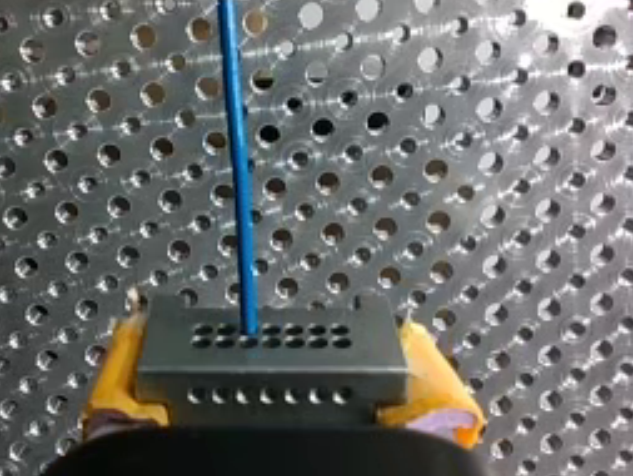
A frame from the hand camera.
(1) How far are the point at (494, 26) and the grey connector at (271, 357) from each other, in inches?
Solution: That's roughly 7.6 in.
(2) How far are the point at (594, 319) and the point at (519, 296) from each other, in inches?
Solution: That's roughly 1.2 in.
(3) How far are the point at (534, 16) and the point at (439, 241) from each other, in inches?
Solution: That's roughly 3.4 in.
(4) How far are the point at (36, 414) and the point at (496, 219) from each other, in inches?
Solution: That's roughly 7.9 in.
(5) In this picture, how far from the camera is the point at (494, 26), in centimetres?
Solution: About 26.9 cm from the camera.
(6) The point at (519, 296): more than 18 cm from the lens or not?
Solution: yep
